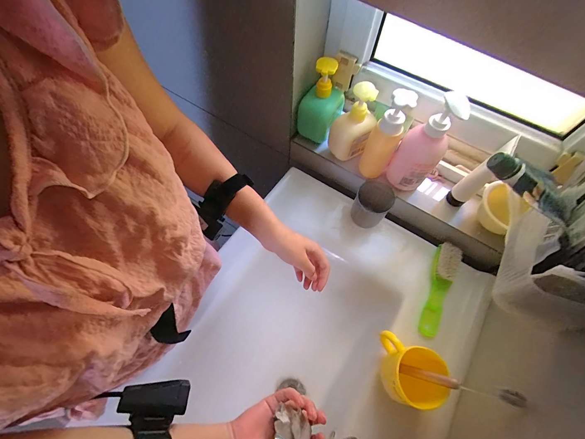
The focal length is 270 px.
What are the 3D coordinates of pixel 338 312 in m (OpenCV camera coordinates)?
(0.099, 0.202, 0.577)

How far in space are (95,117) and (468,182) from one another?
56.0cm

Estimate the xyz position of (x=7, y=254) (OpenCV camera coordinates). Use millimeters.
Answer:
(-140, 17, 131)

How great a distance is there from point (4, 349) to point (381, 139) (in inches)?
20.87

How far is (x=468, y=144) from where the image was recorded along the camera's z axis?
1.810 feet

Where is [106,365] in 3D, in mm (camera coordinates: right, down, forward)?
(-164, 128, 234)

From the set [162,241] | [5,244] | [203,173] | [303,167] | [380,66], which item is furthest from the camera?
[303,167]

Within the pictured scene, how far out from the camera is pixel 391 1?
0.726 feet

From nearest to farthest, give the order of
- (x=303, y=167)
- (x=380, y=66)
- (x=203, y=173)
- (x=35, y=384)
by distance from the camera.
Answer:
(x=35, y=384), (x=203, y=173), (x=380, y=66), (x=303, y=167)

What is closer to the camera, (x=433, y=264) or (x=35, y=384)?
(x=35, y=384)

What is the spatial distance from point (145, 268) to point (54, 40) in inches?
6.91

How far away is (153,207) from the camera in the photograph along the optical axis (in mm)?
214

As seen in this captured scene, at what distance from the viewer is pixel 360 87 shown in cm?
46.8

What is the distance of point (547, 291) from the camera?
0.940ft

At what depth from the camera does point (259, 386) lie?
21.26 inches

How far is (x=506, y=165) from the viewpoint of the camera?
11.09 inches

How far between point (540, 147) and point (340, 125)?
33.7 centimetres

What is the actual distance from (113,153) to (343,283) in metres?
0.498

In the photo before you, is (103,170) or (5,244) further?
(103,170)

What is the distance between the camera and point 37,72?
14.6 cm

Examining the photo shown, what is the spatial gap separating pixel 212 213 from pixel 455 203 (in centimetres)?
47.9

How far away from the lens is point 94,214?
184mm

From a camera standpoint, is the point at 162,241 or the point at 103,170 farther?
the point at 162,241
